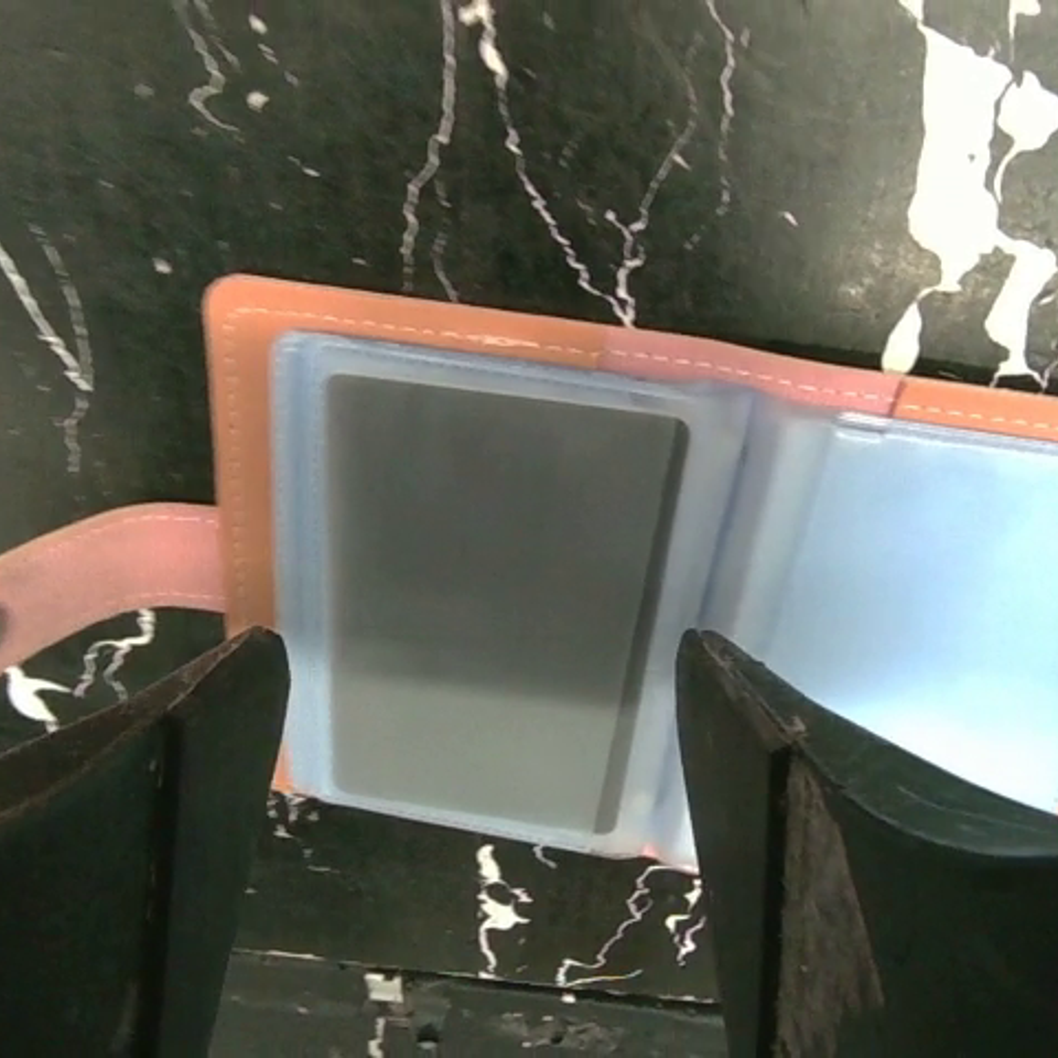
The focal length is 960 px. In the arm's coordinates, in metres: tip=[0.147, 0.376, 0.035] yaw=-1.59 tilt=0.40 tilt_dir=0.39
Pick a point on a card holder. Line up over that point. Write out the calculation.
Card holder: at (532, 490)
Spot straight below the gripper: (487, 610)
Offset right in the picture: about 0.007 m
Offset up in the picture: about 0.022 m
Picture right, in the arm's axes = (cos(yaw), sin(yaw)) = (cos(-1.59), sin(-1.59)) = (-0.019, -1.000)
Picture up, in the arm's axes = (-sin(yaw), cos(yaw)) = (1.000, -0.019)
Move = offset right * picture right + offset up * picture up = 0.007 * (-0.019, -1.000) + 0.022 * (1.000, -0.019) = (0.022, -0.007) m
New position = tip + move = (0.147, 0.376) + (0.022, -0.007) = (0.169, 0.369) m
Length of the move = sqrt(0.022^2 + (-0.007)^2) = 0.023 m
Lined up before the move (within 0.02 m)? 0.023 >= 0.02, so no
